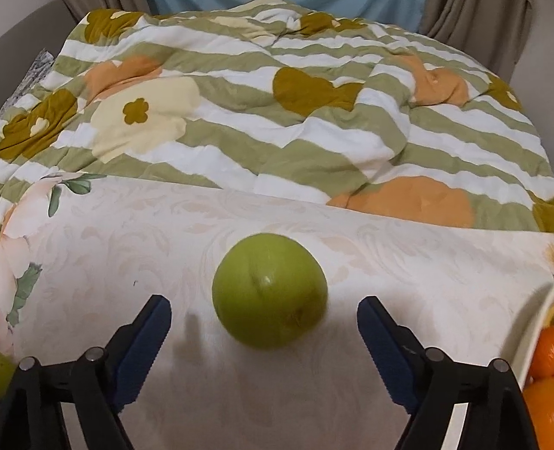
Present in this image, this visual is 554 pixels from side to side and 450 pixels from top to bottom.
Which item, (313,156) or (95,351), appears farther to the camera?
(313,156)

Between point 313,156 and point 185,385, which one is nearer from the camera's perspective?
point 185,385

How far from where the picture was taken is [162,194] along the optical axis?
189mm

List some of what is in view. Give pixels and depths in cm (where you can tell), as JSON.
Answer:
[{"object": "white bowl", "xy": [553, 292]}, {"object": "striped quilt", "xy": [305, 129], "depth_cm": 39.4}]

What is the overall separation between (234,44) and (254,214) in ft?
1.991

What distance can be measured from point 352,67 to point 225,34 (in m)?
0.348

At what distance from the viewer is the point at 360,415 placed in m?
0.109

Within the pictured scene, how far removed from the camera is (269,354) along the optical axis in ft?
0.423

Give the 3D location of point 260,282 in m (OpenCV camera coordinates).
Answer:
(-0.006, 0.022, 0.100)

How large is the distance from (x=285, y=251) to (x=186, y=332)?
79 mm

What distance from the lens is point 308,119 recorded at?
1.348 feet

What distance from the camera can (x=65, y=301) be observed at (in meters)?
0.142

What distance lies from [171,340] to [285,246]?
0.292ft

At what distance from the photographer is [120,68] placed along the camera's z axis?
523 mm

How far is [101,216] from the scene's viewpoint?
6.83 inches

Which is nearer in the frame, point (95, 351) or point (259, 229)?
point (95, 351)

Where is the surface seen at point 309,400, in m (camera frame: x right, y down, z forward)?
(0.019, 0.092, 0.116)

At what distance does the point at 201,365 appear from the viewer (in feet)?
0.414
